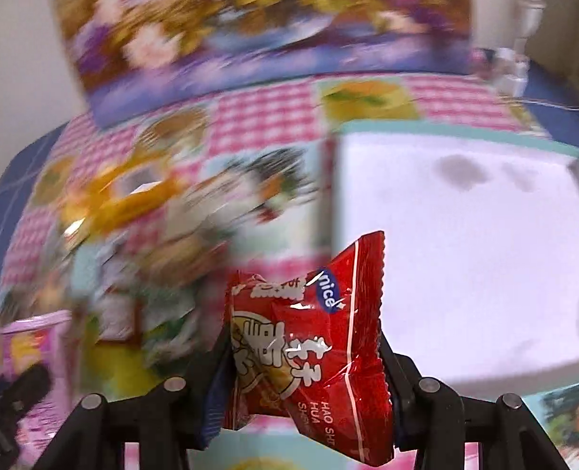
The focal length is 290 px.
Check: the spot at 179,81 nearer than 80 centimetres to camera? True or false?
True

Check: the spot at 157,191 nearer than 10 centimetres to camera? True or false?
False

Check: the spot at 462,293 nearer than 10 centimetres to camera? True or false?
False

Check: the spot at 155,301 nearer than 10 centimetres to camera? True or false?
False

